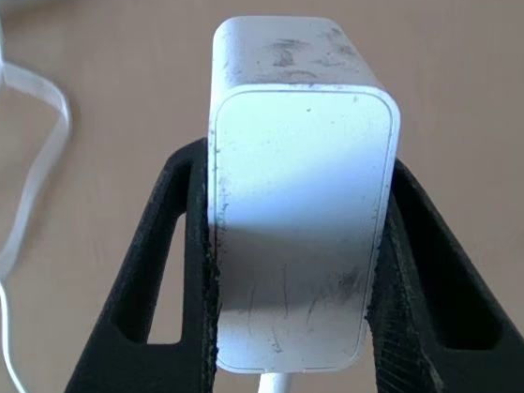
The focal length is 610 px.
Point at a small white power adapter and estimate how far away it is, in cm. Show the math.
Pixel: (298, 218)
Opposite edges: (208, 196), (387, 201)
Size in the image = sqrt((387 - 208)^2 + (201 - 196)^2) = 179 px
Actual size: about 2.9 cm
Depth = focal length * actual size / size in the image = 610 * 2.9 / 179 = 9.9 cm
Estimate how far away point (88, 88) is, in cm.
31.4
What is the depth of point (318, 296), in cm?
10.8
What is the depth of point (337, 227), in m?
0.101
